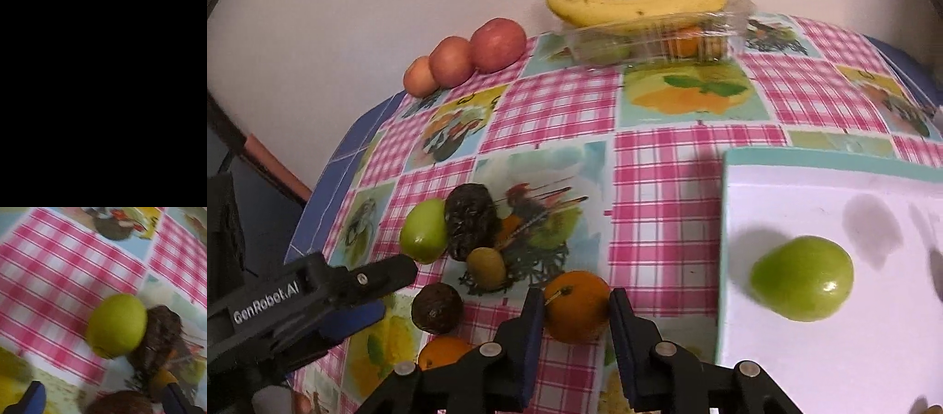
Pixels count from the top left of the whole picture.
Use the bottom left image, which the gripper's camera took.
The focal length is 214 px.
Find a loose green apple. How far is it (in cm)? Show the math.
Position in the image: (117, 324)
Edge pixels: (108, 359), (125, 293)
Size in pixels = √((125 - 108)² + (359 - 293)²) = 68 px
Physical size ≈ 4.6 cm
Distance from the camera = focal length · physical size / size in pixels = 214 · 4.6 / 68 = 14.5 cm
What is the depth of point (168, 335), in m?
0.16
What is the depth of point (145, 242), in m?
0.21
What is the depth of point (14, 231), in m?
0.16
